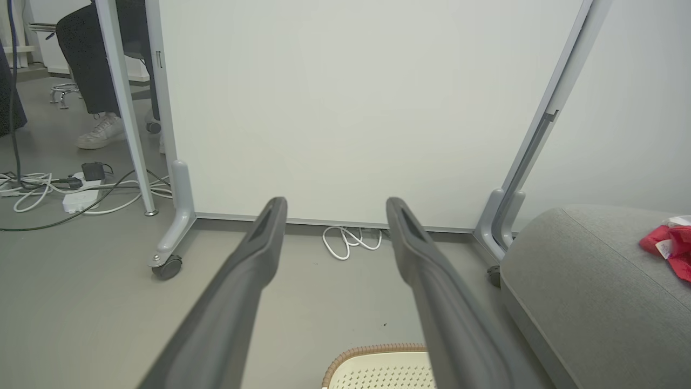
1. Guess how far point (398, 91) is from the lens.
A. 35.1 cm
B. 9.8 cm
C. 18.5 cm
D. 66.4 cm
D
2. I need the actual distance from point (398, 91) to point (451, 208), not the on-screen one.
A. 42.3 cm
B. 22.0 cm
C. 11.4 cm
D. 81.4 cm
A
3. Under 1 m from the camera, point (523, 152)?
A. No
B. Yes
B
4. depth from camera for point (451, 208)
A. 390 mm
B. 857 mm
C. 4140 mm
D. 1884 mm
B
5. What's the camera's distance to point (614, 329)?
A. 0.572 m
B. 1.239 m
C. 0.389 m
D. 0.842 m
C
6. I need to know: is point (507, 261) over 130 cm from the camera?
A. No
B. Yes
A
